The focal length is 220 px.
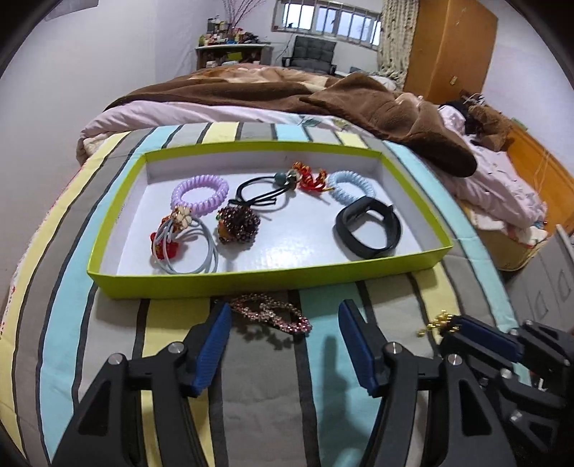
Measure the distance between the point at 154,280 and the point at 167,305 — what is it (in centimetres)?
2.8

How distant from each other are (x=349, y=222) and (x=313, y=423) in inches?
5.93

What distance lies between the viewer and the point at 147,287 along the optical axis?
0.113 m

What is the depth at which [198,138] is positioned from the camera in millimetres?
262

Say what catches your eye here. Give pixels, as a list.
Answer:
- striped bedspread (65, 316)

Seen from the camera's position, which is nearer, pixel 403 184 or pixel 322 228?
pixel 322 228

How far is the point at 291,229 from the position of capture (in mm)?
179

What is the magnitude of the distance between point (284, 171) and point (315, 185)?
42 millimetres

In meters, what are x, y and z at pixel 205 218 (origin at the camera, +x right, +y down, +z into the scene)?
(-0.065, -0.024, 0.175)

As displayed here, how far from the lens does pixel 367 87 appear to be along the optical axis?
0.558 metres

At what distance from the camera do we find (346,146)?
0.228 metres

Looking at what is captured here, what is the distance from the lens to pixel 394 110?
47.0cm

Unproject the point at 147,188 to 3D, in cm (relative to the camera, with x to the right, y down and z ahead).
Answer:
(-14.3, -6.2, 19.5)

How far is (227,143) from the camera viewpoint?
20.2 cm

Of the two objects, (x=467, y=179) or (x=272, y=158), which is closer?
(x=272, y=158)

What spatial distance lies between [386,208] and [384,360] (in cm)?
15.4

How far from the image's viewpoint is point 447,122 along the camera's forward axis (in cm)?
64.2

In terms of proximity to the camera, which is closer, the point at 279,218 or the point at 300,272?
the point at 300,272
